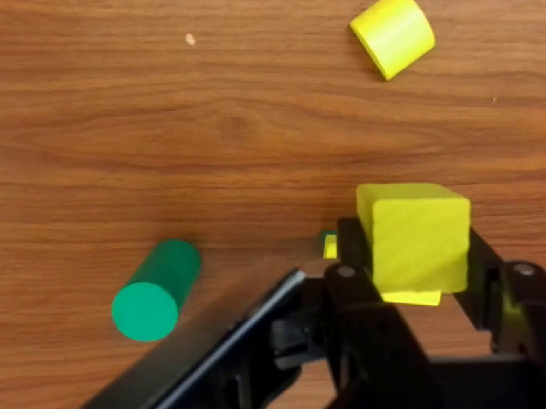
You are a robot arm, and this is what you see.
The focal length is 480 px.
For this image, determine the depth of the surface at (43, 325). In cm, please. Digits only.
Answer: 31.2
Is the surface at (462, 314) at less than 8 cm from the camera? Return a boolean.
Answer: false
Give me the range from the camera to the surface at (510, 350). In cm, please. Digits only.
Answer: 8.5
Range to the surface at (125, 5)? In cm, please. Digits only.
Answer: 25.4
